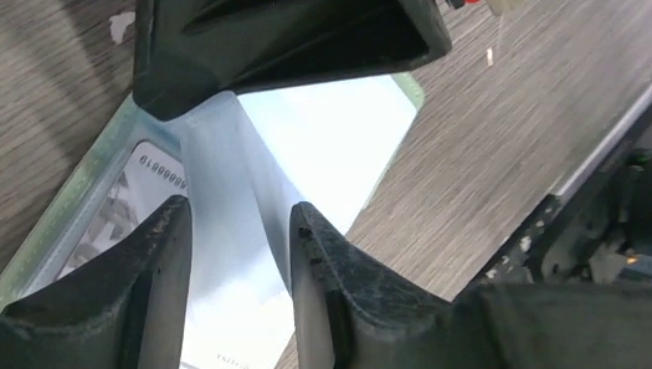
* **the spot at pixel (650, 59) depth (from camera):** 38.4 cm.
* **distance from camera to the spot at pixel (375, 142):** 21.4 cm.
* **the spot at pixel (638, 6) behind the spot at pixel (571, 24) (depth):** 4.8 cm.
* **the spot at pixel (599, 277) distance from viewpoint:** 35.3 cm.
* **the spot at pixel (185, 169) camera depth:** 17.0 cm.
* **measured depth of the spot at pixel (559, 113):** 32.1 cm.
